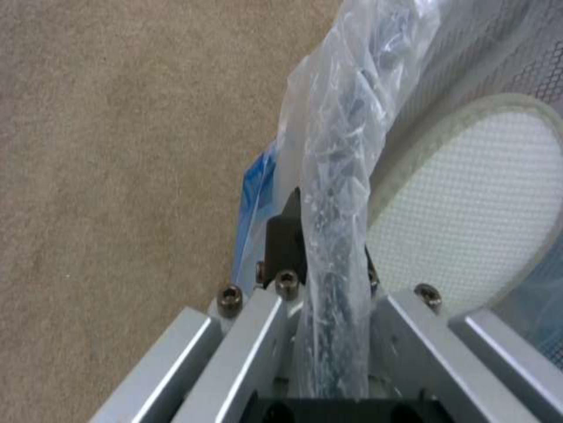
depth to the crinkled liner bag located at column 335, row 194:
10 cm
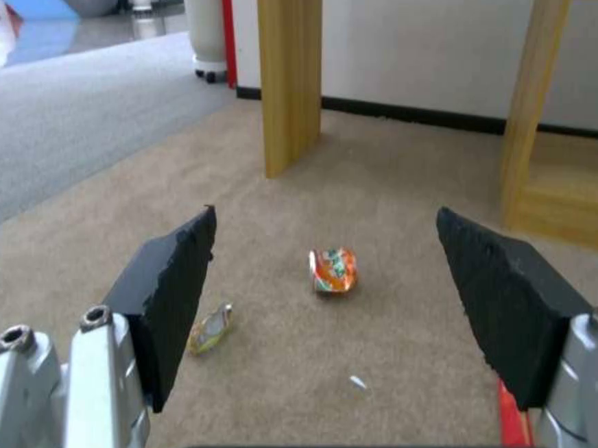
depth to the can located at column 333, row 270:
68 cm
